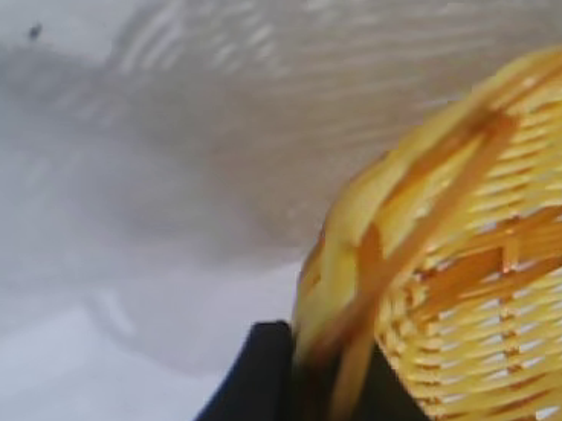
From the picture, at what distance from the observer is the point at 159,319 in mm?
223

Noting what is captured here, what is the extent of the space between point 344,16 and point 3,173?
0.094m

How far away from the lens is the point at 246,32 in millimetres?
194

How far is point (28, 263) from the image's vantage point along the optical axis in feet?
0.635

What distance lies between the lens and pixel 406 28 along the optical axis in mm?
220

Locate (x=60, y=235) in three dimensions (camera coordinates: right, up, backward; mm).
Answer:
(-53, -6, -194)

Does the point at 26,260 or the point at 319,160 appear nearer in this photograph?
the point at 26,260

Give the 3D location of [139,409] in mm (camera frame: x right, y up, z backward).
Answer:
(-41, -59, -236)

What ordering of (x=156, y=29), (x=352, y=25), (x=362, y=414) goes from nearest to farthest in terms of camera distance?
(x=362, y=414) < (x=156, y=29) < (x=352, y=25)

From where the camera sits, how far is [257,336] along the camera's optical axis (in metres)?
0.114

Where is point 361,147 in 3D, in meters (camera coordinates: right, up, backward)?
(0.024, 0.019, -0.231)

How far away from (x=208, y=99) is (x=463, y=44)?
0.278 ft

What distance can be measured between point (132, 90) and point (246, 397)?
4.22 inches

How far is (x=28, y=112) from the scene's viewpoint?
0.575ft

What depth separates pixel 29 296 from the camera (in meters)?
0.198

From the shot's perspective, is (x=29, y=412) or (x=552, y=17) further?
(x=552, y=17)

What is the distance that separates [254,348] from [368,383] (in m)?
0.017

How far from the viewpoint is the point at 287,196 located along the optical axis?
226 mm

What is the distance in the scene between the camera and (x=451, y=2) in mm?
225

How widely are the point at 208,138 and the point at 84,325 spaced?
0.060 metres

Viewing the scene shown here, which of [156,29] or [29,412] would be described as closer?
[156,29]

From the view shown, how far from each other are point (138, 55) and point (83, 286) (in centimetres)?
6.2

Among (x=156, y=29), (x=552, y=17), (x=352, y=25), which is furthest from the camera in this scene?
(x=552, y=17)
